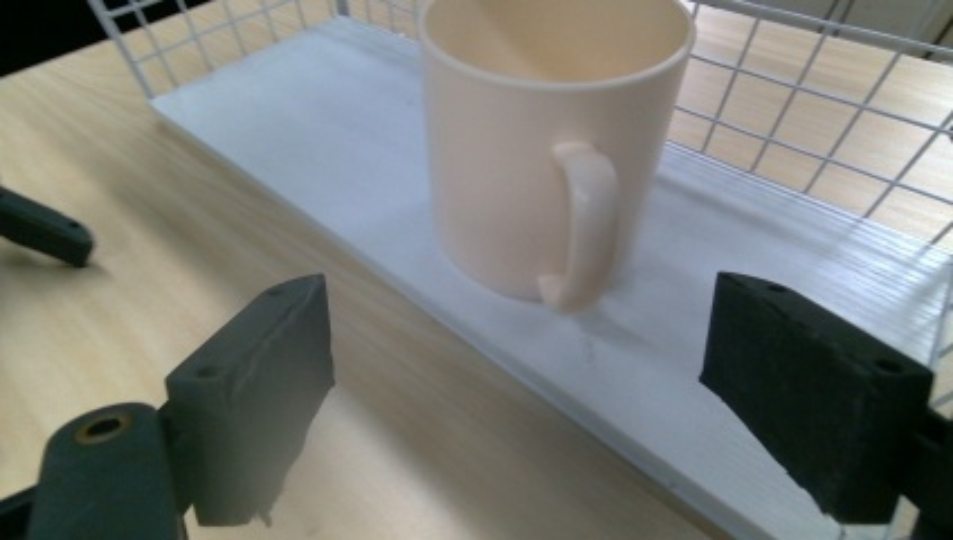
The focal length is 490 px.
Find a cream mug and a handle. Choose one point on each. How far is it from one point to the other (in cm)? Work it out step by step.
Cream mug: at (558, 120), depth: about 12.7 cm
Handle: at (569, 289), depth: about 13.4 cm
Offset in the image plane: about 4.4 cm
Depth offset = 13.4 - 12.7 = 0.7 cm
Straight-line distance = sqrt(offset in the image plane^2 + depth offset^2) = sqrt(4.4^2 + 0.7^2) = 4.5 cm
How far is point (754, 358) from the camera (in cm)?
8.6
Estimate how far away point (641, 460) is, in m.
0.16
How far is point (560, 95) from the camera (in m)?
0.12
